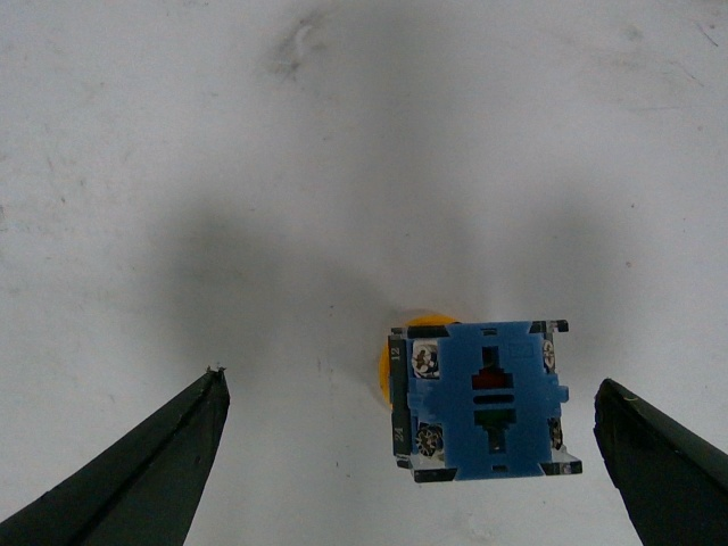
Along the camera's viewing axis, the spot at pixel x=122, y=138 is 7 in out.
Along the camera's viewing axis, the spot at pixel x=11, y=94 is 7 in out.
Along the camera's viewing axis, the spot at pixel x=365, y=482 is 6 in out.
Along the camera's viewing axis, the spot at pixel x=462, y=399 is 4 in out.
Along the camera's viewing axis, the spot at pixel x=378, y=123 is 7 in out.
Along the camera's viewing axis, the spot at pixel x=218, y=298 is 7 in out.
